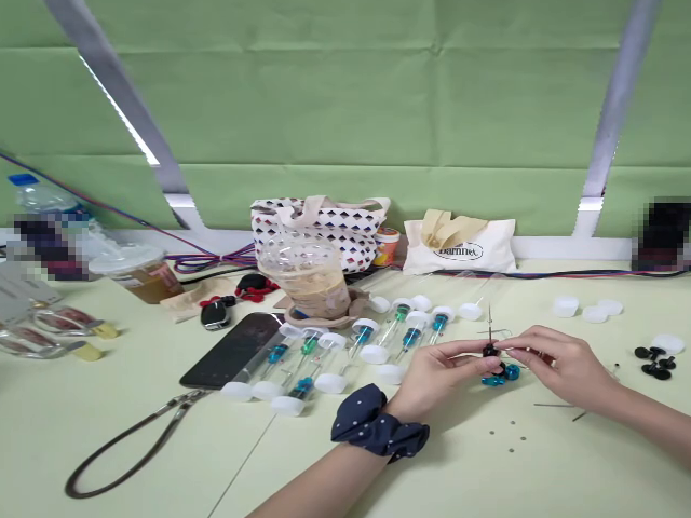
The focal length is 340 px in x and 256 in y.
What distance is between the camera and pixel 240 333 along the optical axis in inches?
22.23

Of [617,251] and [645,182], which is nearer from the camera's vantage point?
[645,182]

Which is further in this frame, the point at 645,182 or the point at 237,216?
the point at 237,216

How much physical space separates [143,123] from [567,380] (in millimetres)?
887

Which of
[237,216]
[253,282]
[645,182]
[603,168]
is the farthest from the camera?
[237,216]

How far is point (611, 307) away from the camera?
418 millimetres

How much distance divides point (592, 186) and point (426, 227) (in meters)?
0.314

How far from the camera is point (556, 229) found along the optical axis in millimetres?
537

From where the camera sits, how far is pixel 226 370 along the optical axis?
19.72 inches

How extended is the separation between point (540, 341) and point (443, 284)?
0.908ft

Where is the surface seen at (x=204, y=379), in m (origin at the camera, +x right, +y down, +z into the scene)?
(-0.168, 0.204, 0.493)

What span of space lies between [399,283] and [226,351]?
0.914ft

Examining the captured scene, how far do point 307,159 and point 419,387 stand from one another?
525mm

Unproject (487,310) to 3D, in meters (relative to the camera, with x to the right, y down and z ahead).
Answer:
(0.209, 0.101, 0.479)

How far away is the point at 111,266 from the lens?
0.677 metres

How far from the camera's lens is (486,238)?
0.563 metres

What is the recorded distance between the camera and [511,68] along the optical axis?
45.0 centimetres

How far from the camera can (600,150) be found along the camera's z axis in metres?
0.497

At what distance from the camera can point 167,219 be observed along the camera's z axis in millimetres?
833

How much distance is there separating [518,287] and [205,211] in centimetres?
61.7

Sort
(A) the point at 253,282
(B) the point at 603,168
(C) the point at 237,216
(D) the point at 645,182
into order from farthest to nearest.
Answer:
(C) the point at 237,216
(A) the point at 253,282
(B) the point at 603,168
(D) the point at 645,182

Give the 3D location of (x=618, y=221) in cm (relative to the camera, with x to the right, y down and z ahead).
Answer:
(46.2, -9.4, 49.5)
